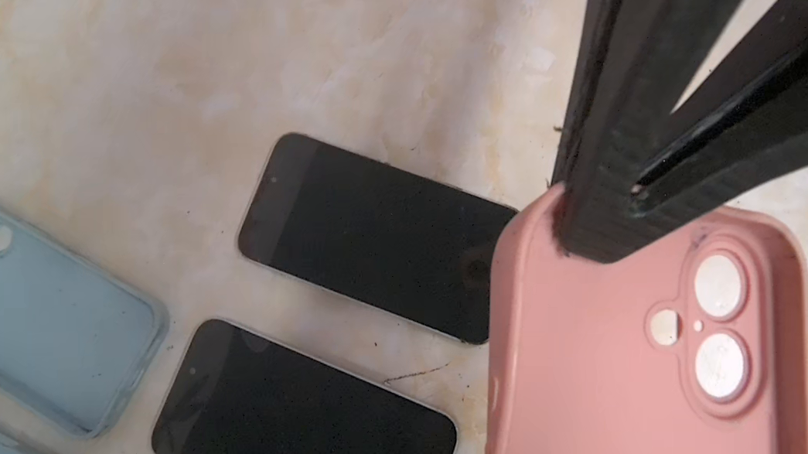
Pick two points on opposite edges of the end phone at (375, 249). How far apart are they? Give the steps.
Physical size: about 7.0 cm
Edges: (357, 300), (404, 171)
Size in the image = sqrt((404 - 357)^2 + (300 - 171)^2) = 137 px
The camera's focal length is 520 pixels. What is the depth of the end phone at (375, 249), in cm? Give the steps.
Distance from the camera = focal length * physical size / size in the image = 520 * 7.0 / 137 = 26.6 cm
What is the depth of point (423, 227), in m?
0.278
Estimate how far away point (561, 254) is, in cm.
10.7
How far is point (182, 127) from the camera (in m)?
0.303
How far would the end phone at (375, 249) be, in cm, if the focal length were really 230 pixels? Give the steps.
Distance from the camera = focal length * physical size / size in the image = 230 * 7.0 / 137 = 11.8 cm
